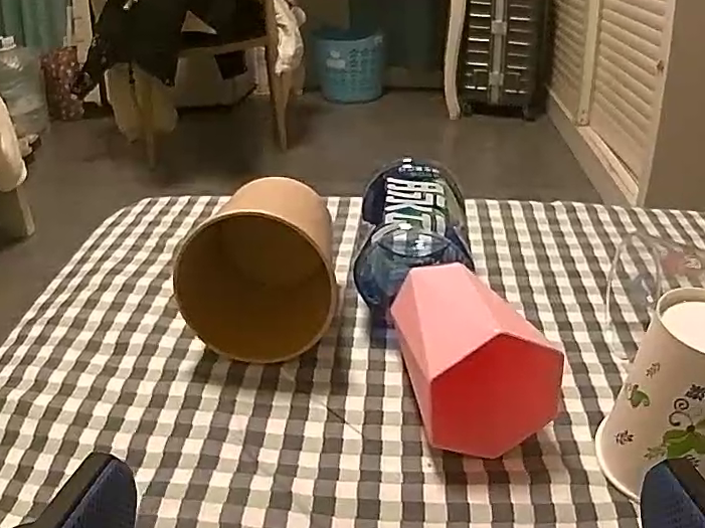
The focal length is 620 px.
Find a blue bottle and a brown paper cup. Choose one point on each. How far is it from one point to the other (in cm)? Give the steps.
Blue bottle: at (411, 202), depth ≈ 35.9 cm
Brown paper cup: at (255, 284), depth ≈ 37.7 cm
Difference in the image plane ≈ 10.6 cm
Depth difference = 37.7 - 35.9 = 1.8 cm
Straight-line distance = √(difference in the image plane² + depth difference²) = √(10.6² + 1.8²) = 10.8 cm
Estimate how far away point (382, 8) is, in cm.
251.9
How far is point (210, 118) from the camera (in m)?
2.405
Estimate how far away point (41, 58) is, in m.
2.433
